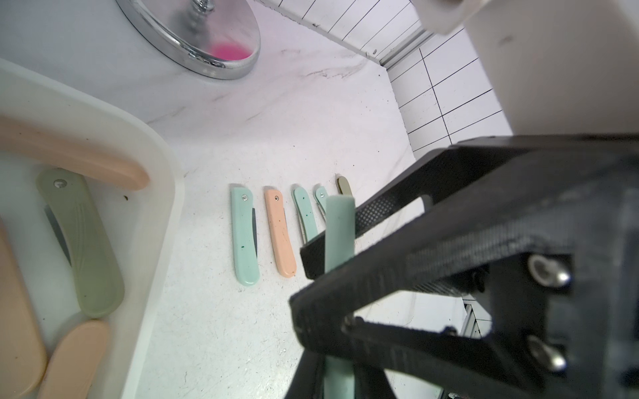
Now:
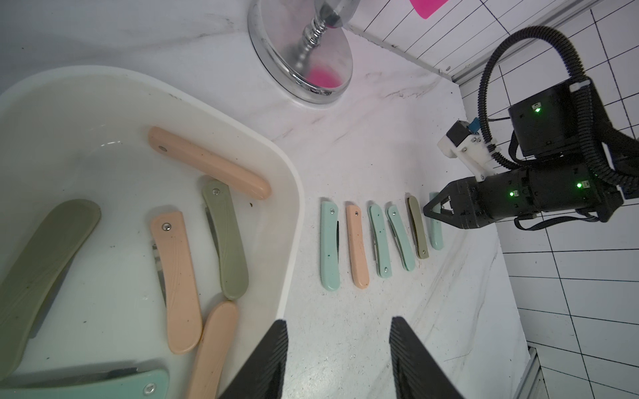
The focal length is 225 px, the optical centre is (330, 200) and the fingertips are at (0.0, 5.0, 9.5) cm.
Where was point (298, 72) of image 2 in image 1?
[186, 40]
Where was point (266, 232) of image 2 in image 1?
[146, 229]
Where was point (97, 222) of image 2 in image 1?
out of view
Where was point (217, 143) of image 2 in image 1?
[44, 117]
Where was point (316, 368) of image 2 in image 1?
[235, 374]
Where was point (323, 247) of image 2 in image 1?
[236, 238]
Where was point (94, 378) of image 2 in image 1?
out of view
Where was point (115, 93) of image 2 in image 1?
out of view
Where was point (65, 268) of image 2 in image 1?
out of view
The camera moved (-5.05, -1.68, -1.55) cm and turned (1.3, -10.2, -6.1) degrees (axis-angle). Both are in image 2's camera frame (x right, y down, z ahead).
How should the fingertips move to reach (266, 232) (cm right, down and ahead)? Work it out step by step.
Same point in image 1: (146, 229)
Lens distortion: small
With the camera's turn undone = (146, 229) rotated by (-1.3, 10.2, 6.1) degrees = (203, 215)
Shift in x = 203 − 266 = -63 px
Pixels from centre = 203 − 330 = -127 px
Depth = (focal length × move right − pixels from centre × move ahead) / shift = (225 × (-5.05) − (-127) × (-1.55)) / (-63) = (-1136.25 − 196.85) / (-63) = -1333.1 / (-63) = 21.2 cm
Right of the camera = (x − centre x) × depth / focal length = (266 − 330) × 21.2 / 225 = -6.0 cm
Down from the camera = (y − centre y) × depth / focal length = (232 − 200) × 21.2 / 225 = 3.0 cm
From the fingertips = (right, down, depth) − fingertips = (-6.0, 3.0, 21.2) − (0.0, 5.0, 9.5) = (-6.0, -2.0, 11.7) cm
Is that point where the fingertips would close? no
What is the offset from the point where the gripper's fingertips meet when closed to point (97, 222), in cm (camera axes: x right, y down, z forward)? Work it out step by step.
Same point in image 1: out of view, so can't triangulate
Depth by eye ≈ 15.1 cm
Right of the camera = (x − centre x) × depth / focal length = (97 − 330) × 15.1 / 225 = -15.6 cm
Down from the camera = (y − centre y) × depth / focal length = (222 − 200) × 15.1 / 225 = 1.5 cm
From the fingertips = (right, down, depth) − fingertips = (-15.6, 1.5, 15.1) − (0.0, 5.0, 9.5) = (-15.6, -3.5, 5.6) cm
Is that point where the fingertips would close? no
